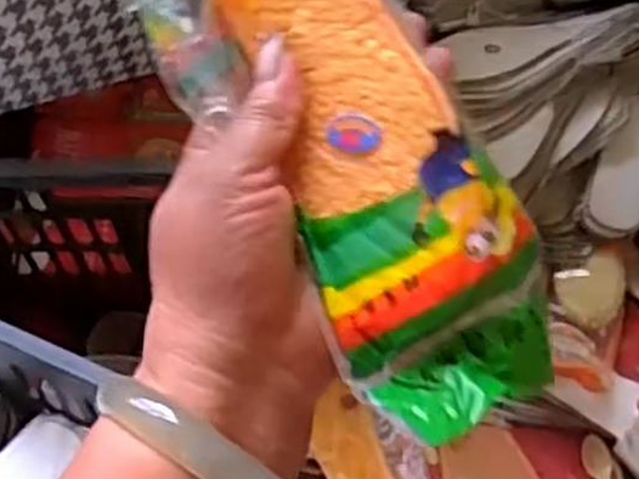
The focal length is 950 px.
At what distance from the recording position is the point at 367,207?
31.4 centimetres

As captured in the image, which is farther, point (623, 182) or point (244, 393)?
point (623, 182)

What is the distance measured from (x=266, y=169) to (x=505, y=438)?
619 millimetres

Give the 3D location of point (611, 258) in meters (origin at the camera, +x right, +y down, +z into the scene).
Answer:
(0.281, 0.018, 0.922)

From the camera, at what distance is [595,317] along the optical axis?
34.59 inches

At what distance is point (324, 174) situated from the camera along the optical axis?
319 mm

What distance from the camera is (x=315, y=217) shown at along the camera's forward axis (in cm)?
31.8

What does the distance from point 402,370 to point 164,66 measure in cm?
13.2

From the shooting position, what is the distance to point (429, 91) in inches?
12.21

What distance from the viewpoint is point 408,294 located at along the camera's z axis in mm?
305

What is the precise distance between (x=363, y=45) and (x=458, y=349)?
0.10 meters

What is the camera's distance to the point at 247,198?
29.1 centimetres

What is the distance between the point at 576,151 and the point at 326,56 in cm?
61.2

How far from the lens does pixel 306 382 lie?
1.004ft

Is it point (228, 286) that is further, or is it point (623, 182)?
point (623, 182)

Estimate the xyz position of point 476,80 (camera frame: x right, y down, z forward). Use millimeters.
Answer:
(131, -132, 790)

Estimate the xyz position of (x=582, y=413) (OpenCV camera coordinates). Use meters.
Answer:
(0.230, 0.152, 0.843)

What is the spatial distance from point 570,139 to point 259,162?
0.64 meters

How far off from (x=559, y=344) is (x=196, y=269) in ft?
2.02

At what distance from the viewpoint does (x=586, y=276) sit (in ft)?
2.94

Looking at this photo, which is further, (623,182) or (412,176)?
(623,182)
